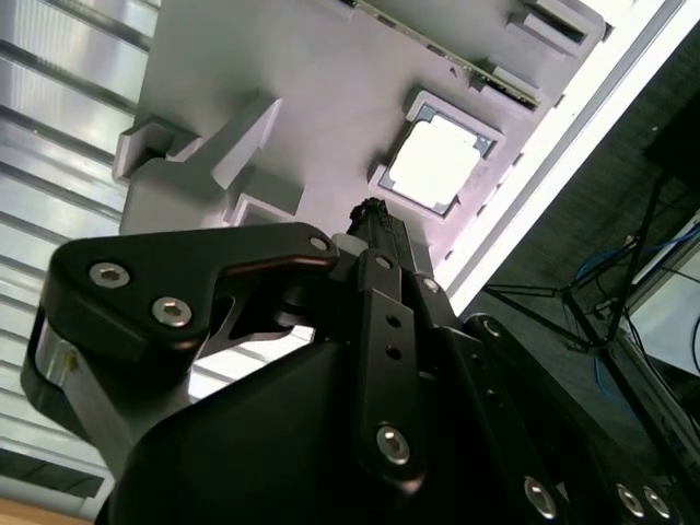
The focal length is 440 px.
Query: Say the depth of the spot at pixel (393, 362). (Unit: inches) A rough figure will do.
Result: 3 in
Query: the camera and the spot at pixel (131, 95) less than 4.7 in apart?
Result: no
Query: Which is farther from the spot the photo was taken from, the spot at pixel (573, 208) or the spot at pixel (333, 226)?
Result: the spot at pixel (573, 208)
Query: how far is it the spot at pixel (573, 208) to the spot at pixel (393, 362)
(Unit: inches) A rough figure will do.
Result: 50 in
